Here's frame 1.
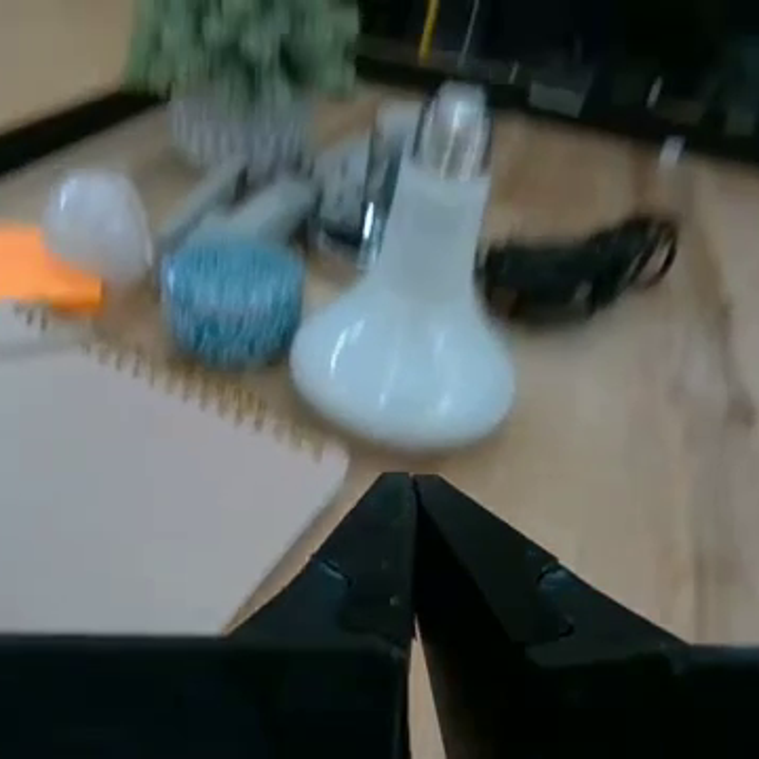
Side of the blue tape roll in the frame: left.
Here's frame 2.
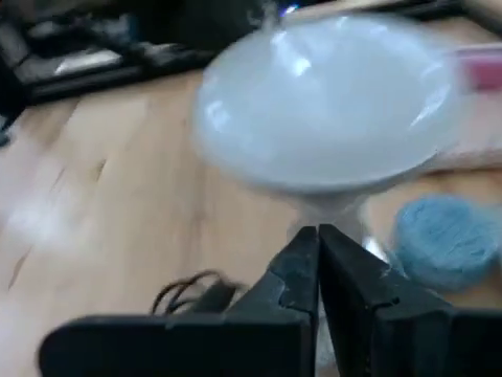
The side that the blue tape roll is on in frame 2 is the right.
